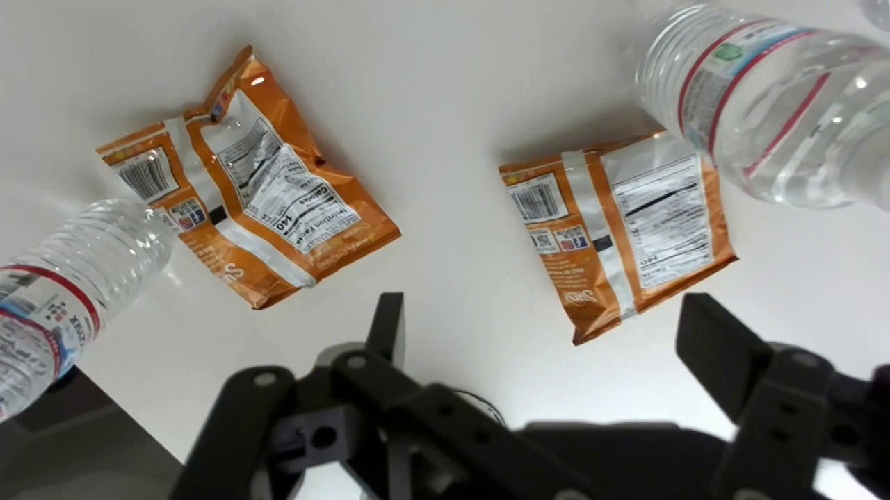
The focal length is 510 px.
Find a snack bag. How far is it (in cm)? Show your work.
Location: (276, 217)
Edge pixels: (184, 112), (320, 279)
Size in pixels = sqrt((320 - 184)^2 + (279 - 112)^2) = 215 px
Actual size: about 14.5 cm
Distance from the camera = focal length * actual size / size in pixels = 510 * 14.5 / 215 = 34.4 cm
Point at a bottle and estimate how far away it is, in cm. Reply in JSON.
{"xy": [69, 283], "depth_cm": 29.1}
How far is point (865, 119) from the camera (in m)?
0.164
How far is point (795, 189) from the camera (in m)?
0.185
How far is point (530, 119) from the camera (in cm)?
34.1
